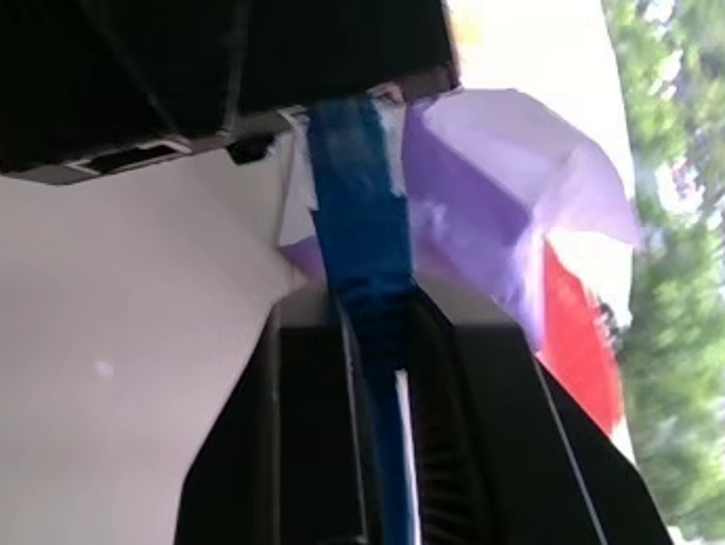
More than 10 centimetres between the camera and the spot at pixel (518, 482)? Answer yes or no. no
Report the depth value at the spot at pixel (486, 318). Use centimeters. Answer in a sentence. Its depth is about 8.5 centimetres.
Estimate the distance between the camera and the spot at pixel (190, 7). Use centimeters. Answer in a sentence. The depth is 8.2 centimetres.
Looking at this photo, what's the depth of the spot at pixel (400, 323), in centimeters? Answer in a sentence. It's 9.3 centimetres away.
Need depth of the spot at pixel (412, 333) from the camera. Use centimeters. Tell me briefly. Looks like 9.0 centimetres.
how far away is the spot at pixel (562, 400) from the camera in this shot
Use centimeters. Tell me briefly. Maybe 7.8 centimetres.
